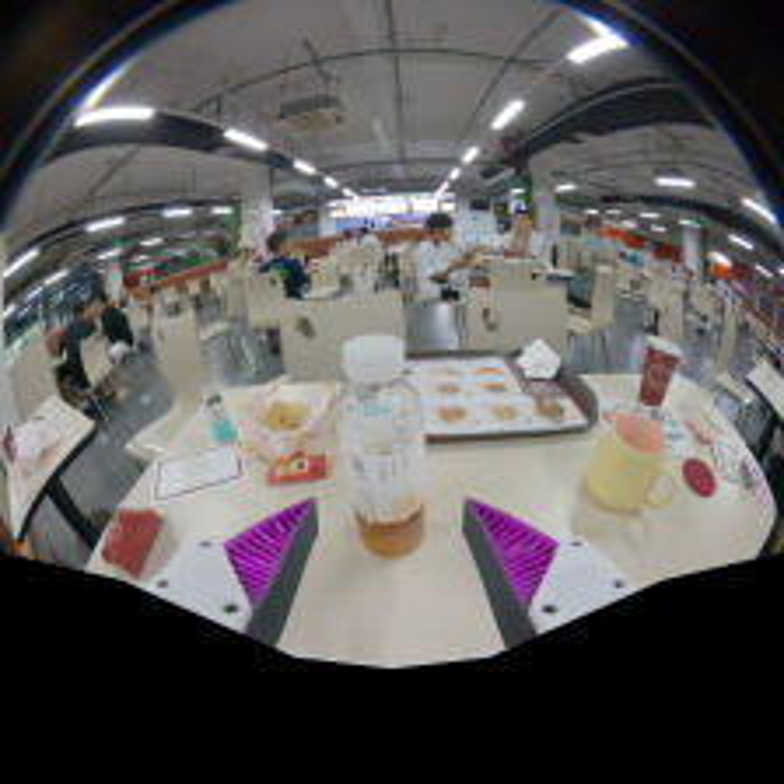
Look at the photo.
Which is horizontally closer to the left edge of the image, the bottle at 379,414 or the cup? The bottle
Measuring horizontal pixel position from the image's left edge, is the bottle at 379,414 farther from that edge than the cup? No
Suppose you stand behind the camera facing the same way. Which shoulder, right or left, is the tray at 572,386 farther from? Left
